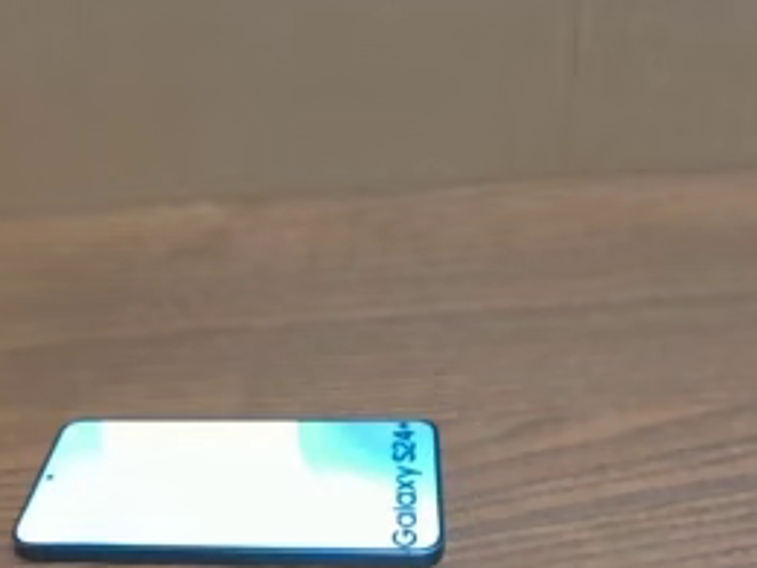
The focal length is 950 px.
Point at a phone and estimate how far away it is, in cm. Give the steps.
Pixel: (161, 490)
Edges: (30, 493), (441, 493)
Size in the image = 441 − 30 = 411 px
Actual size ≈ 16.0 cm
Distance = focal length × actual size ÷ size in the image = 950 × 16.0 ÷ 411 = 37.0 cm
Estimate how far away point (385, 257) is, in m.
0.54
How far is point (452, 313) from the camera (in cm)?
48.0
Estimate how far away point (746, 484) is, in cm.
35.5
